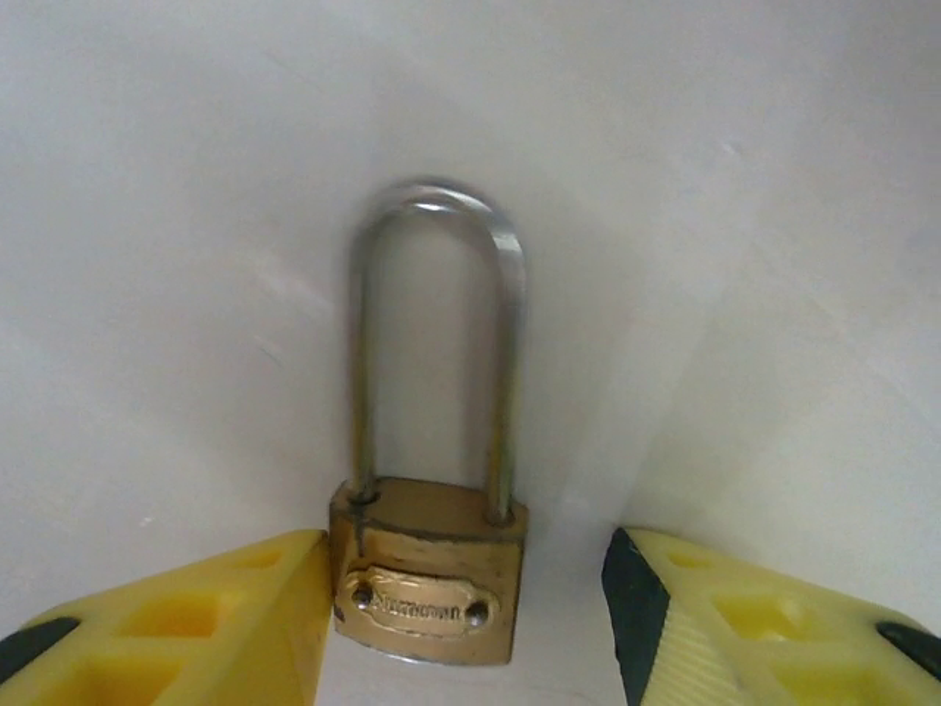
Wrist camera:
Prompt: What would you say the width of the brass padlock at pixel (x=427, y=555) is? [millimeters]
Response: Maybe 24 millimeters.

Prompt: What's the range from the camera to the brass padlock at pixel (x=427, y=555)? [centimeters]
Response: Roughly 8.4 centimeters from the viewpoint.

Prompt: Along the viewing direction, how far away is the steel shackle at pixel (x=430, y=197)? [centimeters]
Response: The steel shackle at pixel (x=430, y=197) sits about 7.5 centimeters away.

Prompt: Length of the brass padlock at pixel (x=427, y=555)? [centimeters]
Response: I'd put the brass padlock at pixel (x=427, y=555) at 7.0 centimeters.

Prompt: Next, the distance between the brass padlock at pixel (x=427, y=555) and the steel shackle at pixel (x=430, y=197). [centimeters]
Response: roughly 5.0 centimeters

